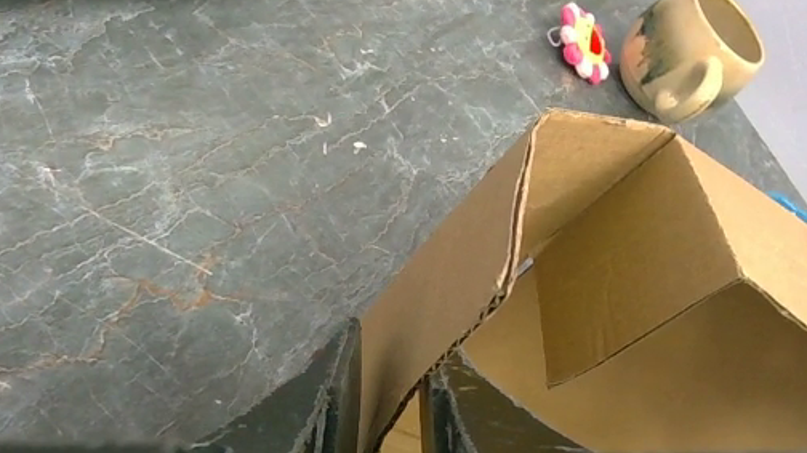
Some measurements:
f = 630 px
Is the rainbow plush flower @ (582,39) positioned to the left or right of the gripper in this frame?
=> right
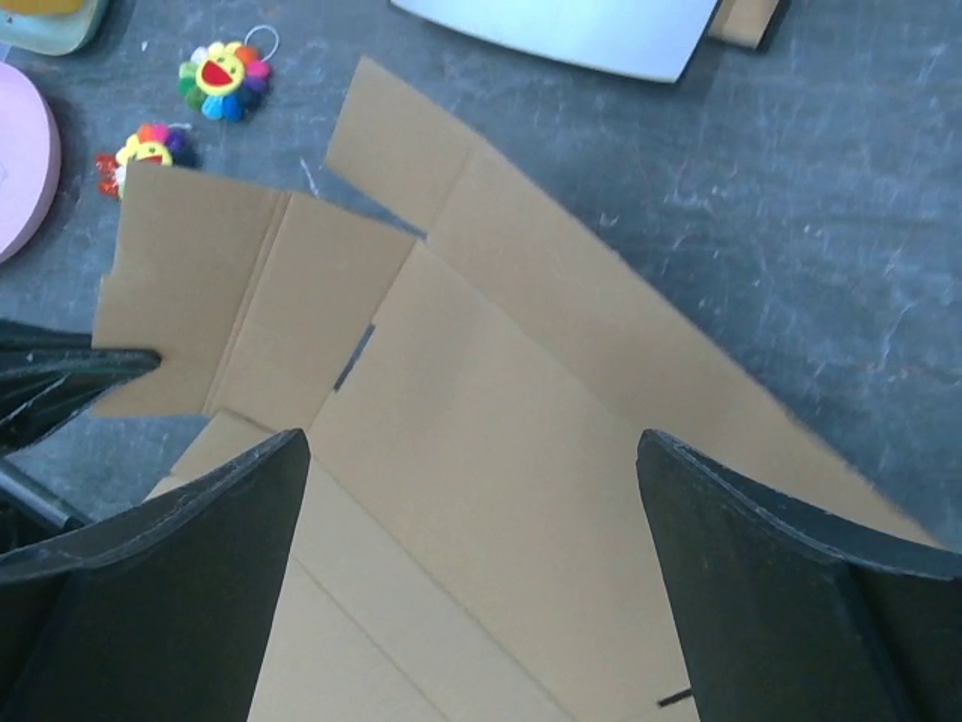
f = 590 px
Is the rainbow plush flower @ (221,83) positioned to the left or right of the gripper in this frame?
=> left
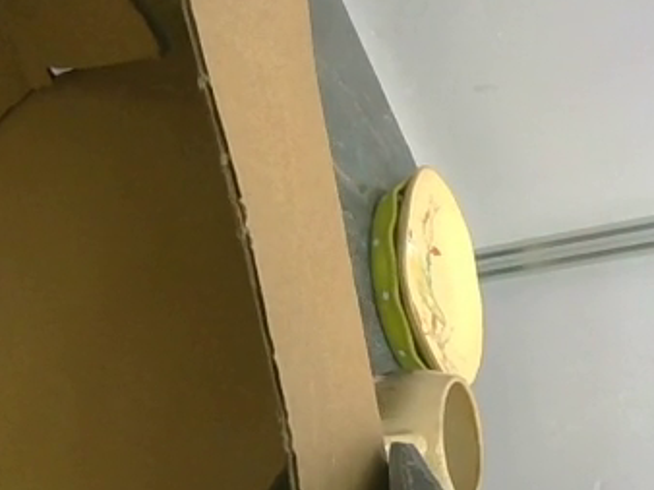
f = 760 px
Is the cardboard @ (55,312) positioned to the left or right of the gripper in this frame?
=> left
